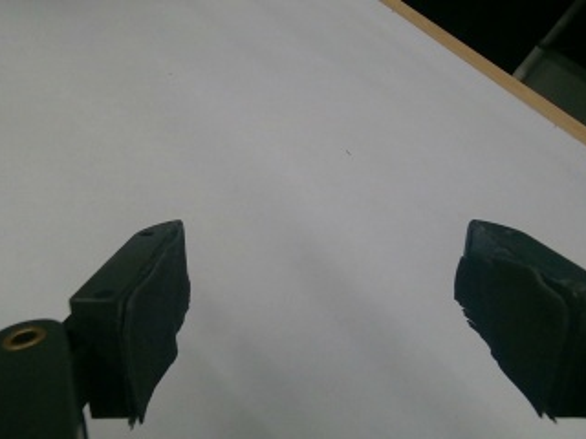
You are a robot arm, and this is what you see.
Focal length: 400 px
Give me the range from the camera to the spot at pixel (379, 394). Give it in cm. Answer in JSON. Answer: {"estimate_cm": 16.5}
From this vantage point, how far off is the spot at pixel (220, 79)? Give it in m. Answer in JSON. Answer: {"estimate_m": 0.263}
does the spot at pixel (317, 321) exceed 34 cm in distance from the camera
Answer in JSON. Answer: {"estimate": false}
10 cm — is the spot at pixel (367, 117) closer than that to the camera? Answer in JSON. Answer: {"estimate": false}
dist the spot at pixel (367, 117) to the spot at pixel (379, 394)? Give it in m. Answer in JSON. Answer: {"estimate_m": 0.190}
